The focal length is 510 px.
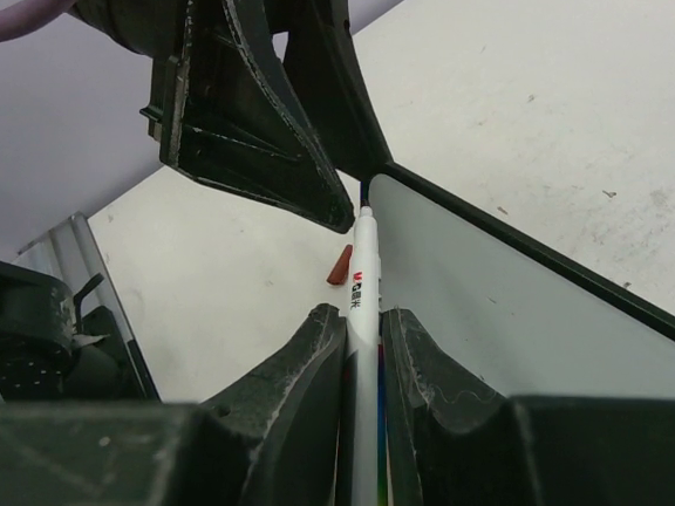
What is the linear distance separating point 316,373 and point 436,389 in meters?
0.021

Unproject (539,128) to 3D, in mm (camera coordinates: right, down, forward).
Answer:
(204, -126, 499)

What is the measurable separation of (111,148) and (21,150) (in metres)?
0.097

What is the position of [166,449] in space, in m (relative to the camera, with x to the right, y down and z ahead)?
(-0.010, 0.012, 0.031)

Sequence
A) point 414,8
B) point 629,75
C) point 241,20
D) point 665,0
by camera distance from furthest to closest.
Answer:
point 414,8 > point 665,0 > point 629,75 > point 241,20

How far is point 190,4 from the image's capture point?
0.192 m

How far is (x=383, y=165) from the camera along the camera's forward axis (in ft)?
0.811

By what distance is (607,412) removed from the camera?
31 millimetres

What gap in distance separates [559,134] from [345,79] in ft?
1.077

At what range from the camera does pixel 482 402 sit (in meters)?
0.075

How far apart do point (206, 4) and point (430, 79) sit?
461mm

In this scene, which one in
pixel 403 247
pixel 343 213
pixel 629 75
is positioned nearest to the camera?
pixel 343 213

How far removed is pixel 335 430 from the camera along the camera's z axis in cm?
10.7

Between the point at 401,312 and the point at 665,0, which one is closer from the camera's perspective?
the point at 401,312

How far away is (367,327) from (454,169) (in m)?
0.404

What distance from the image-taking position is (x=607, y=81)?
504mm

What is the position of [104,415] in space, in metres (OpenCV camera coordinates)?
(-0.015, 0.010, 0.033)

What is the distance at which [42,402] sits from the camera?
41.6 centimetres

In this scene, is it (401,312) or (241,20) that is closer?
(401,312)

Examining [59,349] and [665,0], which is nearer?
[59,349]

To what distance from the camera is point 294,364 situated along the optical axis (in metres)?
0.096

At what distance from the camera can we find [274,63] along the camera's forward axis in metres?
0.199
